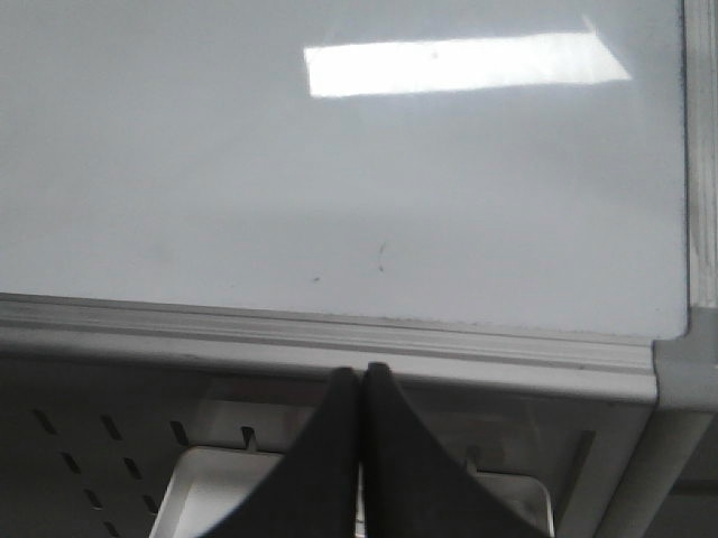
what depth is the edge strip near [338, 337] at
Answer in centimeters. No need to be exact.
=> I'd estimate 18 centimeters.
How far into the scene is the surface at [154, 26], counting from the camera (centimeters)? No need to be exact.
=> About 21 centimeters from the camera.
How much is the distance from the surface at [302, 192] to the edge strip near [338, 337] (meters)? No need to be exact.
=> ~0.05 meters
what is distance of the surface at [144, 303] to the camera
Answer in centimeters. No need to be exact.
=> Looks like 19 centimeters.
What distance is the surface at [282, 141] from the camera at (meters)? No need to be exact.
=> About 0.20 meters from the camera.
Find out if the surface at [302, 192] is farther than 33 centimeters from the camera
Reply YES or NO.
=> NO
